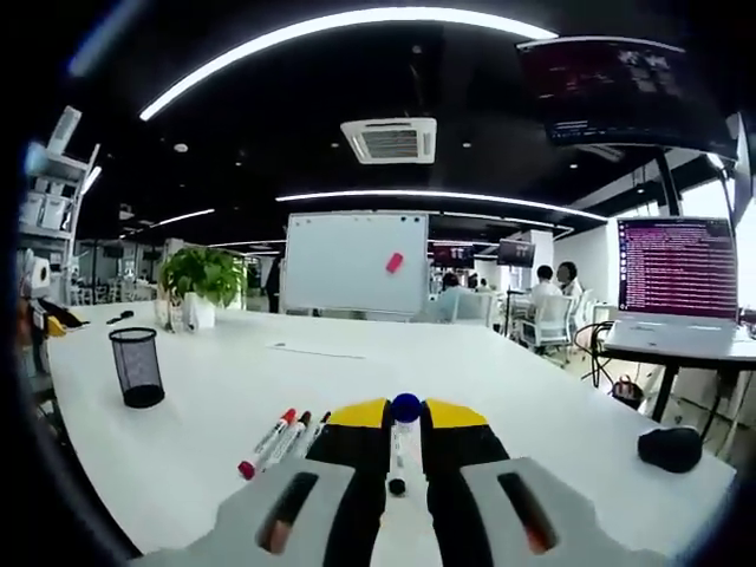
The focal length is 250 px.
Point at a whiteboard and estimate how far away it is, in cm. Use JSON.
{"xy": [339, 253], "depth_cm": 147.3}
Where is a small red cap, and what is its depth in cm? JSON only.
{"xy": [245, 467], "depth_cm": 14.7}
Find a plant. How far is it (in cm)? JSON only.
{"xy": [208, 272], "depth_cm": 64.6}
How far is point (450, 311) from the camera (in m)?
2.593
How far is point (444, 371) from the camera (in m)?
0.493
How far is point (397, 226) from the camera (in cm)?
144.1
